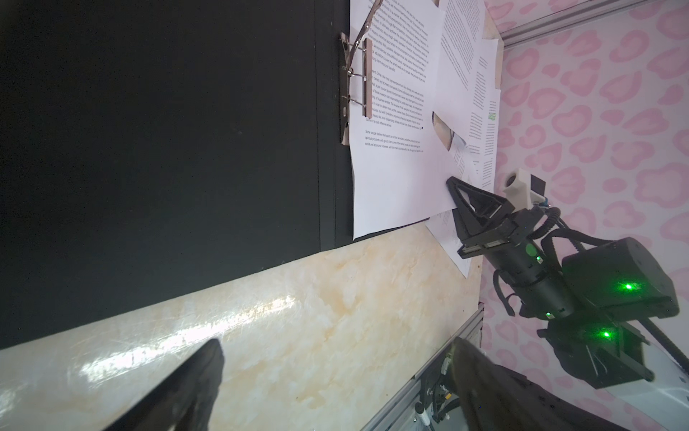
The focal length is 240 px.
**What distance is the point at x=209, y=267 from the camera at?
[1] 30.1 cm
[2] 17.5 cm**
[2] 17.5 cm

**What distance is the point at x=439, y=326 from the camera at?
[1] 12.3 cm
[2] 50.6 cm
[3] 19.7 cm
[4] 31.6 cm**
[2] 50.6 cm

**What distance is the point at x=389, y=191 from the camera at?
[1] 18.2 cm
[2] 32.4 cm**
[2] 32.4 cm

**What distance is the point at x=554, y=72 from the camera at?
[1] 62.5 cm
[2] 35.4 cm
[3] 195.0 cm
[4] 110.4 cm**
[1] 62.5 cm

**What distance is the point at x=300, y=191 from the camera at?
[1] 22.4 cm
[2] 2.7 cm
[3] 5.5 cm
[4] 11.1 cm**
[1] 22.4 cm

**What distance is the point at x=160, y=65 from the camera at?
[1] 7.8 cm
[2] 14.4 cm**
[2] 14.4 cm

